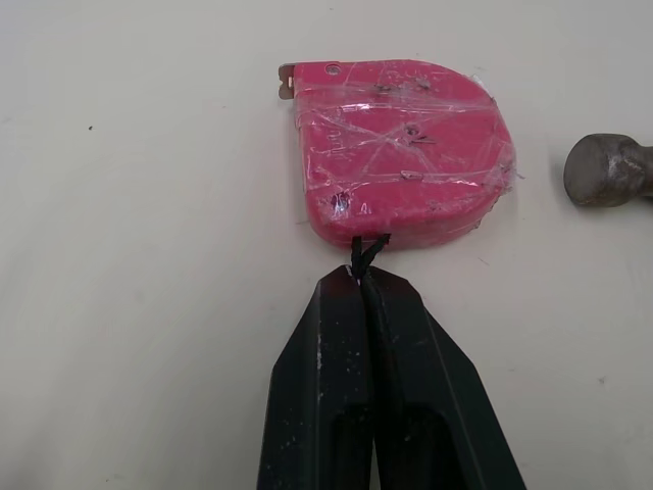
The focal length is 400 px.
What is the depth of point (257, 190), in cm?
11.4
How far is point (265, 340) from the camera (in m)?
0.09
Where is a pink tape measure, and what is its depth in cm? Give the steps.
Pixel: (404, 152)
Opposite edges: (301, 157), (515, 152)
Span in pixels = sqrt((515 - 301)^2 + (157 - 152)^2) = 214 px
Physical span: about 5.8 cm
Depth = focal length * physical span / span in pixels = 400 * 5.8 / 214 = 10.8 cm
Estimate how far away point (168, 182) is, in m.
0.12
